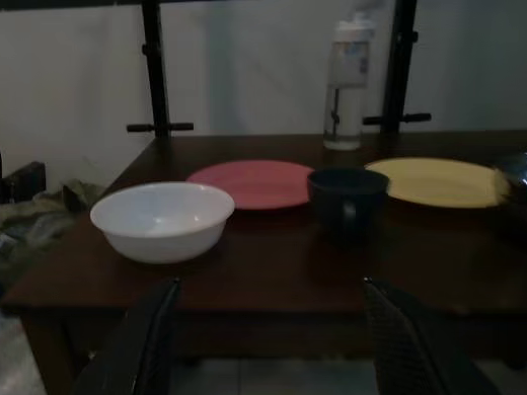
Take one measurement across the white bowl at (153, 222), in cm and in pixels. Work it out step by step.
True size ~ 13.4 cm
Opposite edges: (93, 222), (224, 222)
Apparent size = 224 - 93 = 131 px
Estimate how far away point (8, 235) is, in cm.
103.2
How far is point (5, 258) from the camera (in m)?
0.985
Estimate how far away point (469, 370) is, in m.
0.073
